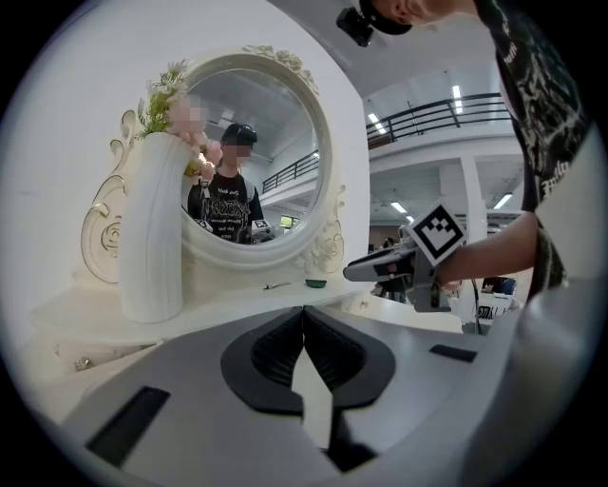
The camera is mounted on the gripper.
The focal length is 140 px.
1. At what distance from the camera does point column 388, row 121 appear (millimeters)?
2205
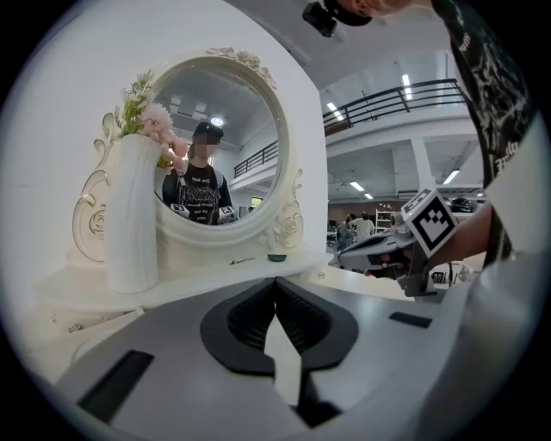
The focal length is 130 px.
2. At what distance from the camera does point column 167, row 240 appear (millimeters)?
221
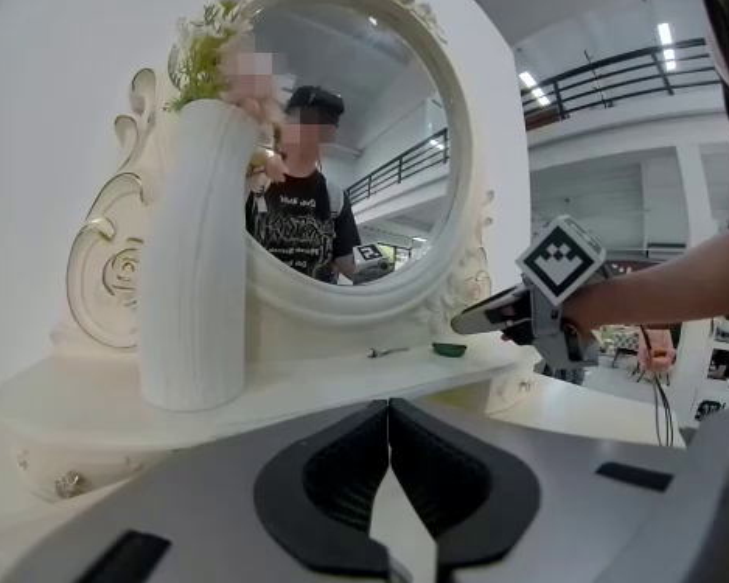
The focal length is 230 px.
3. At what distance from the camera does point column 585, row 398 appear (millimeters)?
326
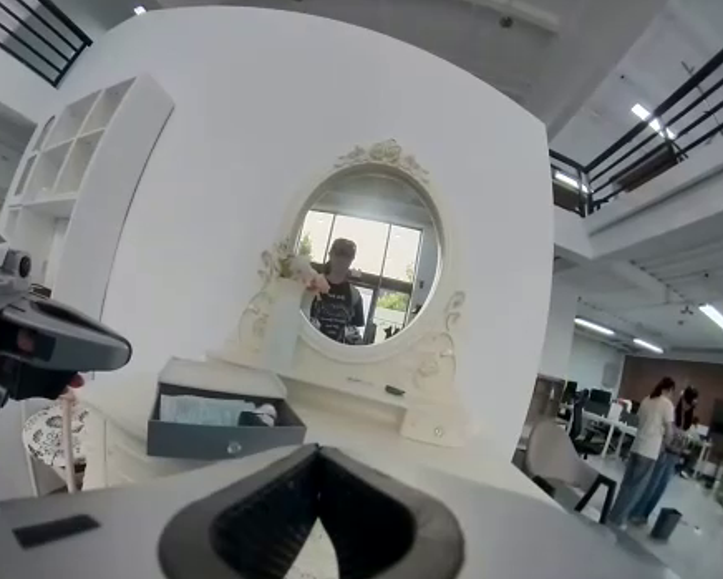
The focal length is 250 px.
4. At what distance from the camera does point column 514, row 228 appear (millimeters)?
789
